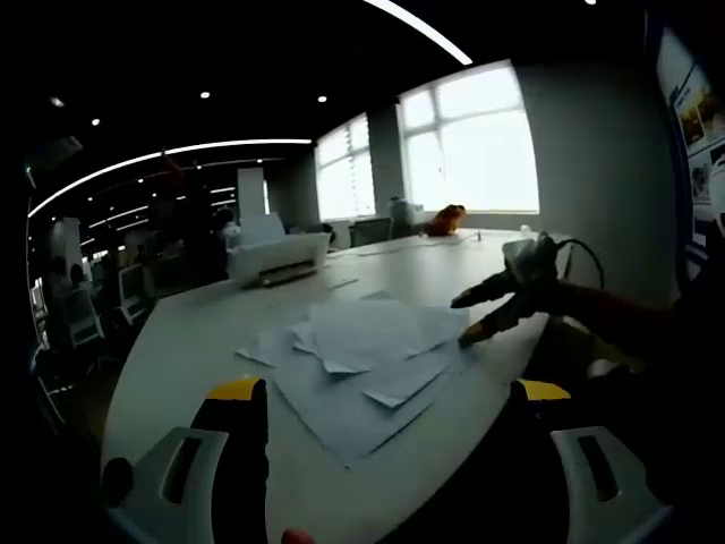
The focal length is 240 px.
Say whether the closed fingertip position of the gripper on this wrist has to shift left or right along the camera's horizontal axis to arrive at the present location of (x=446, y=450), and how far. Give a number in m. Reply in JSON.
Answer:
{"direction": "right", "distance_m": 0.060}

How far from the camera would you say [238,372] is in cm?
30.0

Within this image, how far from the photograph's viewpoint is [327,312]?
522 millimetres

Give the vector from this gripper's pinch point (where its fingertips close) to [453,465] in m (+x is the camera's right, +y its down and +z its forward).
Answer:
(0.063, 0.119, 0.028)

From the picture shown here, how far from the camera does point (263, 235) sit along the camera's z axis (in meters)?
1.049

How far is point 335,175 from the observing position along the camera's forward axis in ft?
13.581

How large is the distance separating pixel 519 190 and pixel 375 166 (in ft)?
6.961

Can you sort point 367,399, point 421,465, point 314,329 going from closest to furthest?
point 421,465
point 367,399
point 314,329

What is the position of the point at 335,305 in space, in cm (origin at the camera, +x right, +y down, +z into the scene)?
(-11.7, 8.0, 56.1)

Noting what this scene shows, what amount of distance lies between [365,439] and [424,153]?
305.7 cm

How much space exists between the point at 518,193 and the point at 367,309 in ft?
7.237

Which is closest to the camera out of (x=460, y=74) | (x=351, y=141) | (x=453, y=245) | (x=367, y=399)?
(x=367, y=399)

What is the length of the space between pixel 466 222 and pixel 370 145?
192.9cm

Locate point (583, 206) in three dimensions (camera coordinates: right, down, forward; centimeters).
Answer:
(178.5, -58.3, 151.8)

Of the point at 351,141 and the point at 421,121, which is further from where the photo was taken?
the point at 351,141

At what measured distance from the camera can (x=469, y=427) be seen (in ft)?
0.633

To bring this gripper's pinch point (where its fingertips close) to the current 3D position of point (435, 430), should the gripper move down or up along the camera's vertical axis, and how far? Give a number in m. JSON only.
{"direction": "down", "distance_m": 0.108}

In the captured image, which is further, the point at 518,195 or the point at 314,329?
the point at 518,195

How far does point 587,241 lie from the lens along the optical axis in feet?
5.150

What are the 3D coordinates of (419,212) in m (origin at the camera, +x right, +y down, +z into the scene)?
(0.411, -0.696, 2.718)

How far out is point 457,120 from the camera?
2251 mm

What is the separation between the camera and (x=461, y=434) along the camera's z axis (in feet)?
0.611

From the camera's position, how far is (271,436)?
189mm

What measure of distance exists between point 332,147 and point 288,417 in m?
4.668

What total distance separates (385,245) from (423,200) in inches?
66.32

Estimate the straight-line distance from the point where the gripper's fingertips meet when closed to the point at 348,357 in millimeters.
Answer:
239

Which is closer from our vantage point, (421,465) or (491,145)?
(421,465)
